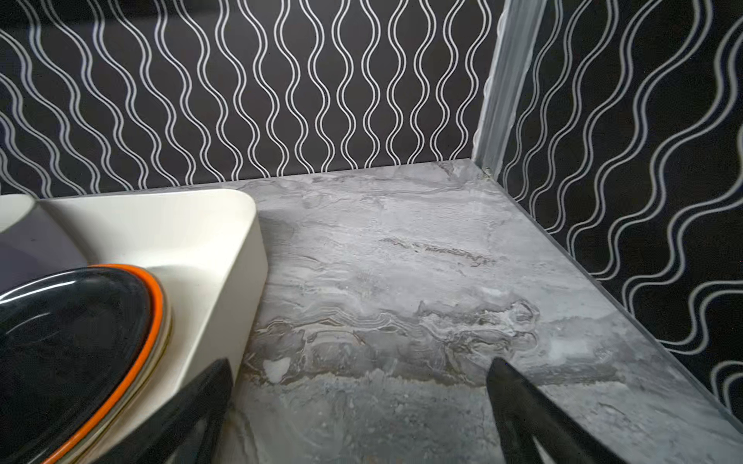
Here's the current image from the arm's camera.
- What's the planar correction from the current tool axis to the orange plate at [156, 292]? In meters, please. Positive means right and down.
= [-0.159, 0.050]
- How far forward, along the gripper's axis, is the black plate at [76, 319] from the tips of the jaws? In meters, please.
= 0.084
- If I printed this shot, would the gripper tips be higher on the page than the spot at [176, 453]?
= yes
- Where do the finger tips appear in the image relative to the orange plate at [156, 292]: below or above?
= below
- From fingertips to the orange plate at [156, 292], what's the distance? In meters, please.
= 0.195
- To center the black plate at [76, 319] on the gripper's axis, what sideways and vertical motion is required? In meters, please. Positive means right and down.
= [-0.209, 0.059]
